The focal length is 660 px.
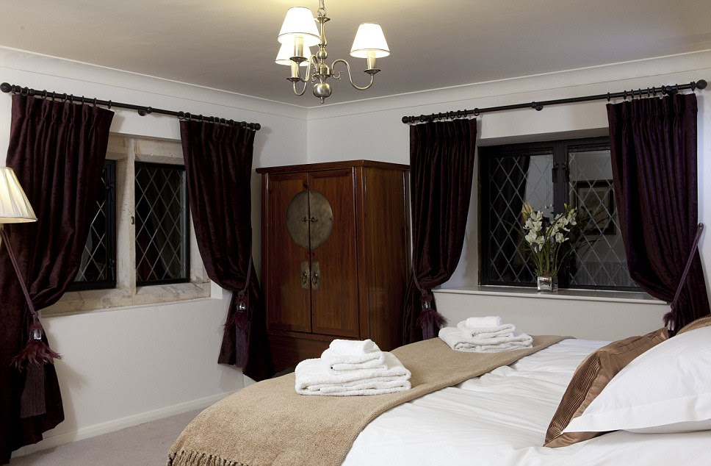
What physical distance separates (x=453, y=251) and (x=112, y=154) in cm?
241

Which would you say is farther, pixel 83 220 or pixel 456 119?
pixel 456 119

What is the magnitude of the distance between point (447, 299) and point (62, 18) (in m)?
3.06

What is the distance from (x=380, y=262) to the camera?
185 inches

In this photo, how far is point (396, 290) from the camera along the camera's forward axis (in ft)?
15.9

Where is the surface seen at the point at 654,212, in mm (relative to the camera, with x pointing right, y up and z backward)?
(1805, 126, -3994)

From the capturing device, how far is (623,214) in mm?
4098

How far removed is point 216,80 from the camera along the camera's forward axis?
14.9 feet

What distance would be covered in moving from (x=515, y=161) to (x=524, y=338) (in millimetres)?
2160

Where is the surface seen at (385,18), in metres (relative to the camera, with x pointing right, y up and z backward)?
(0.14, 1.04, -3.22)

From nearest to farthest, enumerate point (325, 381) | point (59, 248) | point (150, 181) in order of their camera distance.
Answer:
point (325, 381) < point (59, 248) < point (150, 181)

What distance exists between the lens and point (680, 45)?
379 centimetres

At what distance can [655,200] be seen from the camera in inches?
157

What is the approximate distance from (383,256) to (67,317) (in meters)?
2.10

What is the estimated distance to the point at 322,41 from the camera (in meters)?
2.60

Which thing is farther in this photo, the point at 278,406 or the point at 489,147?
the point at 489,147

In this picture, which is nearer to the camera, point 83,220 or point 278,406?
point 278,406

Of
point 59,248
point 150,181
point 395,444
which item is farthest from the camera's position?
point 150,181

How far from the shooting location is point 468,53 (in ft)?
12.8

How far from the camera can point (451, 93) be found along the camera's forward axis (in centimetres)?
486

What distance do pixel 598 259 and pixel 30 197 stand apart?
3.72m

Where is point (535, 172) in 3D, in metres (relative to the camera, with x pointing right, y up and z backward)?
(1.35, 0.45, -4.96)

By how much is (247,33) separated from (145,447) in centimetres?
241
